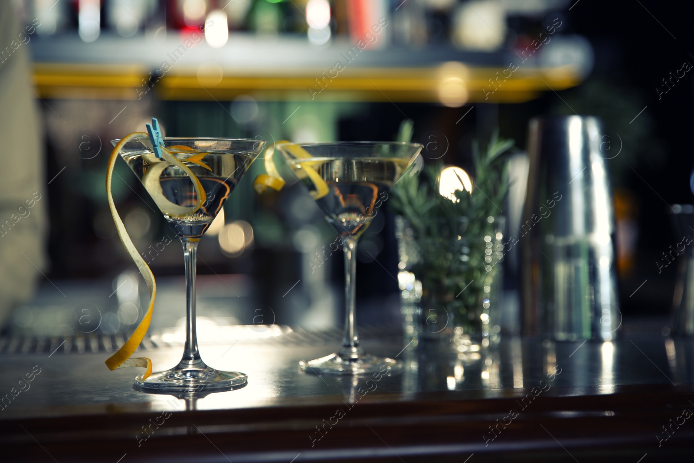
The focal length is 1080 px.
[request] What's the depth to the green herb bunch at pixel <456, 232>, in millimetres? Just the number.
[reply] 876
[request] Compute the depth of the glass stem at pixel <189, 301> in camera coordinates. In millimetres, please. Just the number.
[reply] 720
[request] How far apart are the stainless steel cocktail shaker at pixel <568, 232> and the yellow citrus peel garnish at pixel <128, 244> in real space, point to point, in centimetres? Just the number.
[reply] 38.0
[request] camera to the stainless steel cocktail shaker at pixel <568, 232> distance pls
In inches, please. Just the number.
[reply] 35.9
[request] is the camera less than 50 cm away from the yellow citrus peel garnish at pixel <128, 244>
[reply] nope
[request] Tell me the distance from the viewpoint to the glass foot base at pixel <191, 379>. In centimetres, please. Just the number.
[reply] 70.9
